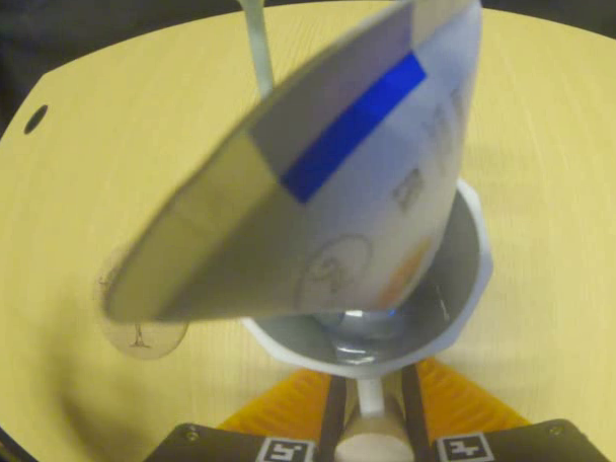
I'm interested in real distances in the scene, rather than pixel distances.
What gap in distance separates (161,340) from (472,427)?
0.617ft

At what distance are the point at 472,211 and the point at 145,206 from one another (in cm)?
22.3

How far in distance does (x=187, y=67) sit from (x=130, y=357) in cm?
29.5

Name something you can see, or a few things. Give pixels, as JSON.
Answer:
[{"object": "cup", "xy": [466, 251]}]

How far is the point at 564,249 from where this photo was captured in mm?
154

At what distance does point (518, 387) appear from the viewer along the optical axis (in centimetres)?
13.7

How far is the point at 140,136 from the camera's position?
25.4cm

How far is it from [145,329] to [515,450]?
21.7 cm

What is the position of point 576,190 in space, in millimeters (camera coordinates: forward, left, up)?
(163, -179, 30)

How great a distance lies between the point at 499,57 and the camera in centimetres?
21.0

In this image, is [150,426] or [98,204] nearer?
[150,426]

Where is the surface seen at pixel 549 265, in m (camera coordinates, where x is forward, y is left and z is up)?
(0.154, -0.142, -0.026)

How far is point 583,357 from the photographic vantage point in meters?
0.13

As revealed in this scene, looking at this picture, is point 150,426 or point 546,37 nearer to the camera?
point 150,426

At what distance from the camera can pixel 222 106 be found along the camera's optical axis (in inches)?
9.55

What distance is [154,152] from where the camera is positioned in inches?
9.54

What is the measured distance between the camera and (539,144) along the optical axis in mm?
179

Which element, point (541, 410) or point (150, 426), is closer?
point (541, 410)
